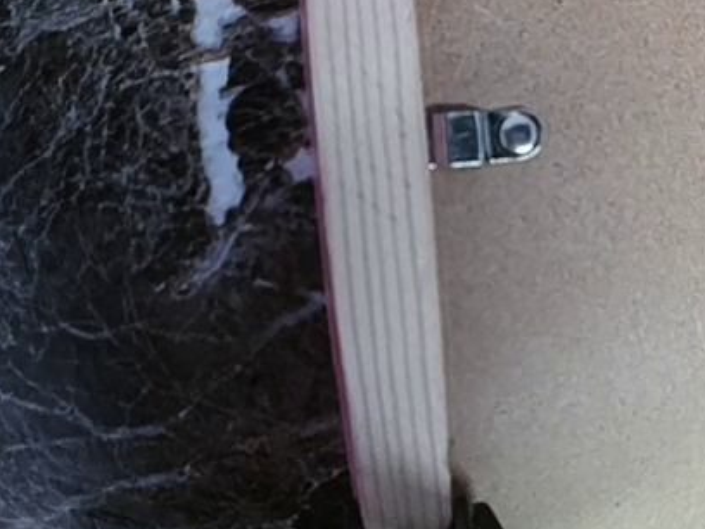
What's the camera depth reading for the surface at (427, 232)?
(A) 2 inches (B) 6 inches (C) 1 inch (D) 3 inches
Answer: D
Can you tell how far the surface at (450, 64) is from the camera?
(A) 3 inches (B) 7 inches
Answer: A
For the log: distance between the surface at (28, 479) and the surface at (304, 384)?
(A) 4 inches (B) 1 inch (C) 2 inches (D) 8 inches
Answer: C
